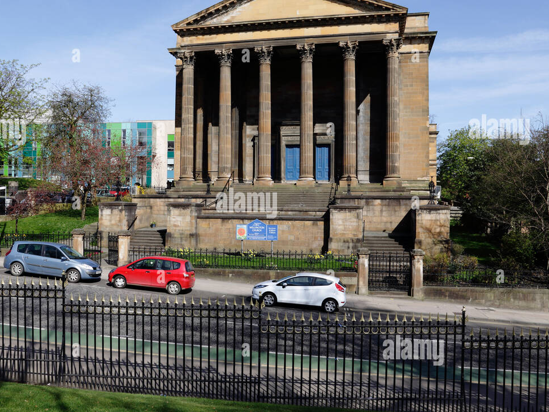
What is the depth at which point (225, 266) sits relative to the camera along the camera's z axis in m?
23.5

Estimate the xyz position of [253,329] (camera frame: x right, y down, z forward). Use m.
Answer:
(-0.68, 3.96, 13.78)

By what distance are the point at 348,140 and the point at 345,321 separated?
25511mm

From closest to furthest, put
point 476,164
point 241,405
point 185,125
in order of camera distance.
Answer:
point 241,405, point 185,125, point 476,164

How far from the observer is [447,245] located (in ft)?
87.5

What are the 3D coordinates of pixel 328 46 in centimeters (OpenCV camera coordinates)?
(405, -1220, 3456)

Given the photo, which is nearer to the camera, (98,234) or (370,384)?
(370,384)

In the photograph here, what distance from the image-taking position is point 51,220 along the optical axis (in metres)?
33.5

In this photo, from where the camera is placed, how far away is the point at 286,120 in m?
38.8

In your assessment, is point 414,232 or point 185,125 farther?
point 185,125

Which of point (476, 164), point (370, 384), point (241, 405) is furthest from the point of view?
point (476, 164)

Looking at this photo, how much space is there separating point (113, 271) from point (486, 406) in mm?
15629

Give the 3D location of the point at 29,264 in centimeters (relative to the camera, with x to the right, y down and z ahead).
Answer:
(-1132, 266, 1934)

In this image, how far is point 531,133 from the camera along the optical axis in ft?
95.8

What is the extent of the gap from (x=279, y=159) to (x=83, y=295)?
80.8 ft

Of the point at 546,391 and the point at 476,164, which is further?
the point at 476,164

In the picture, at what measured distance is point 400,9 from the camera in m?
32.8

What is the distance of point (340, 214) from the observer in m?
26.9

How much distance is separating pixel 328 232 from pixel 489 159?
22.7m

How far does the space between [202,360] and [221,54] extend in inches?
1153

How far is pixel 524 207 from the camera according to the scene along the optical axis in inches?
1040

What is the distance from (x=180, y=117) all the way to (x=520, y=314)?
31.6 metres

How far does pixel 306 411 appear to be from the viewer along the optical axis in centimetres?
779
